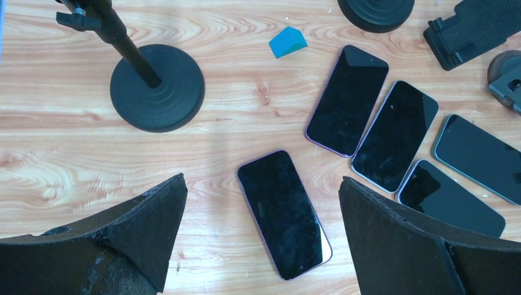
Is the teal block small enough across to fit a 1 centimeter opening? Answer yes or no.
no
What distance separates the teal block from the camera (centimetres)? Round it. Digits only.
35
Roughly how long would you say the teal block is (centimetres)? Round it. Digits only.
5
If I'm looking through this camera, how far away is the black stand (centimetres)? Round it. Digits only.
33
